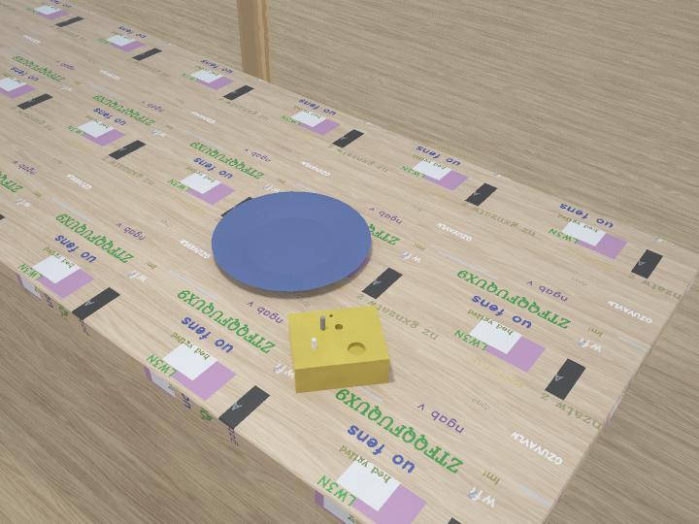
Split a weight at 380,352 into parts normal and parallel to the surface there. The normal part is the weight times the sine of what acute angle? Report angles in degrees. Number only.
90

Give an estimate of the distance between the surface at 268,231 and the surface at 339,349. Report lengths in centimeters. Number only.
29

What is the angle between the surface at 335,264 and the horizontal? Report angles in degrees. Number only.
18

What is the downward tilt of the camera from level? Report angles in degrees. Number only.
41

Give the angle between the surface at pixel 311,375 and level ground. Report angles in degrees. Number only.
90

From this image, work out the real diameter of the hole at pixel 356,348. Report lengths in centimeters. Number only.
2

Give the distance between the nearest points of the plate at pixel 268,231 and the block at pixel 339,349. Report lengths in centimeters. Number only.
6

